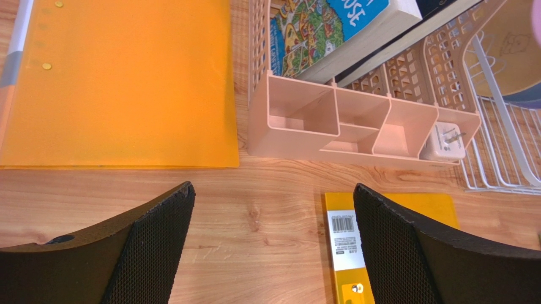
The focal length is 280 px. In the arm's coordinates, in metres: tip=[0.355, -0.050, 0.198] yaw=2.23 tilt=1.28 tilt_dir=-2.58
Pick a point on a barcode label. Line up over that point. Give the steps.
Barcode label: pixel (343, 227)
Going straight down, the gripper lands at: (223, 229)
Error right in the picture ~ 0.147 m
Error up in the picture ~ 0.006 m
Picture right, in the arm's axes = (cos(yaw), sin(yaw)) = (cos(2.23), sin(2.23)) = (-0.612, 0.790)
Picture up, in the arm's axes = (-sin(yaw), cos(yaw)) = (-0.790, -0.612)
Move = error right * picture right + error up * picture up = 0.147 * (-0.612, 0.790) + 0.006 * (-0.790, -0.612) = (-0.095, 0.112) m
New position = tip + move = (0.355, -0.050) + (-0.095, 0.112) = (0.260, 0.062) m
Length of the move = sqrt((-0.095)**2 + 0.112**2) = 0.147 m
Lined up before moving (within 0.02 m)? 0.147 >= 0.02, so no
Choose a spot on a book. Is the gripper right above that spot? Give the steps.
Book: pixel (330, 25)
Going straight down, the gripper lands at: (223, 229)
Error right in the picture ~ 0.076 m
Error up in the picture ~ 0.194 m
Picture right, in the arm's axes = (cos(yaw), sin(yaw)) = (cos(2.23), sin(2.23)) = (-0.612, 0.790)
Picture up, in the arm's axes = (-sin(yaw), cos(yaw)) = (-0.790, -0.612)
Move = error right * picture right + error up * picture up = 0.076 * (-0.612, 0.790) + 0.194 * (-0.790, -0.612) = (-0.200, -0.059) m
New position = tip + move = (0.355, -0.050) + (-0.200, -0.059) = (0.155, -0.109) m
Length of the move = sqrt((-0.200)**2 + (-0.059)**2) = 0.209 m
Lined up (within 0.02 m)? 0.209 >= 0.02, so no
